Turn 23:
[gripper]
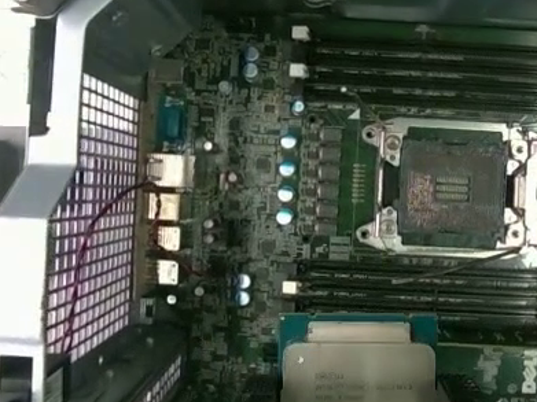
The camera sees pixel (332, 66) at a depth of 301 mm.
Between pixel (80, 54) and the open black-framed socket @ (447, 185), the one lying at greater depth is the open black-framed socket @ (447, 185).
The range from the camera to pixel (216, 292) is 313 mm.
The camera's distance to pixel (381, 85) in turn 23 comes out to 299 mm.
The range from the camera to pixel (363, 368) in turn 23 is 148 mm.
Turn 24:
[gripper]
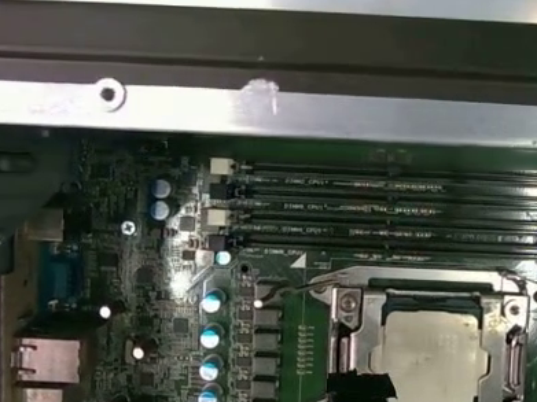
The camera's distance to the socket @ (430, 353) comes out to 225 mm.
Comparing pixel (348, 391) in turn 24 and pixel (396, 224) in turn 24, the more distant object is pixel (396, 224) in turn 24.
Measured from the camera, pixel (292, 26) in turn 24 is 81 mm away.
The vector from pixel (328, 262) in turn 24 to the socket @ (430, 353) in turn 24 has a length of 58 mm.
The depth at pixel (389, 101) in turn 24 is 81 mm.
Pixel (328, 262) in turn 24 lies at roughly 236 mm from the camera.
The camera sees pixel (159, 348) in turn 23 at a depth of 284 mm.
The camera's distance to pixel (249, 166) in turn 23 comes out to 309 mm.
